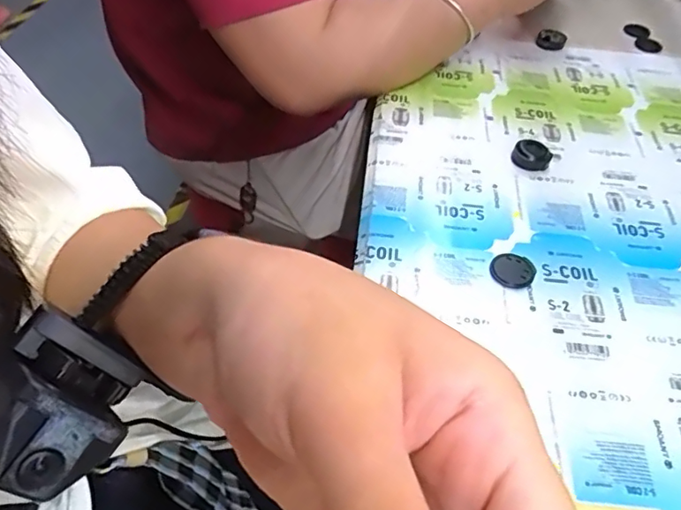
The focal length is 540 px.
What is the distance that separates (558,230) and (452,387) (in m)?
0.33

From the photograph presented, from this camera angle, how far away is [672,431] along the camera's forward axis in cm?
29.6

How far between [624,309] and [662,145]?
0.664 feet

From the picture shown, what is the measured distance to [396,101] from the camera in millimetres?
498

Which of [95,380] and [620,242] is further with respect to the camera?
[620,242]

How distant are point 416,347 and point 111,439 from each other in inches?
4.06

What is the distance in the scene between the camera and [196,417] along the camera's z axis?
419 mm

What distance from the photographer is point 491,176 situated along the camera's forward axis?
0.43m

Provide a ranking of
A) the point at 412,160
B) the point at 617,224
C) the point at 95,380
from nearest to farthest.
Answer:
the point at 95,380, the point at 617,224, the point at 412,160

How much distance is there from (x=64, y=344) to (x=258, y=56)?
0.35 metres

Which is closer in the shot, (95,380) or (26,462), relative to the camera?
(26,462)

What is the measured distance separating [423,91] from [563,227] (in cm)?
19.5

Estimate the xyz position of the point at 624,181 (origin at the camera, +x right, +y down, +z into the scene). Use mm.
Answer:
(232, -60, 433)

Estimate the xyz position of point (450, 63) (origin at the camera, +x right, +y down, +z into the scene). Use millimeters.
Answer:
(114, -198, 555)

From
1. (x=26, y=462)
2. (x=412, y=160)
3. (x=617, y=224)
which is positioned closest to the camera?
(x=26, y=462)

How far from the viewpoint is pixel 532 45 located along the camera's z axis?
0.58 metres

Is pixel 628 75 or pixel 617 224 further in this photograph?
pixel 628 75

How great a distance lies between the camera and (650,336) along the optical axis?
33.6 centimetres

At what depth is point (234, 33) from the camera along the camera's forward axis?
45.9 cm

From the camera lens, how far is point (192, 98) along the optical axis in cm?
65.5

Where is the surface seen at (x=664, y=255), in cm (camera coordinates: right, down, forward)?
(23.2, 0.0, 37.9)

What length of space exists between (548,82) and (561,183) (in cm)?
15.2

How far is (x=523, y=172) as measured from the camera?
437 mm
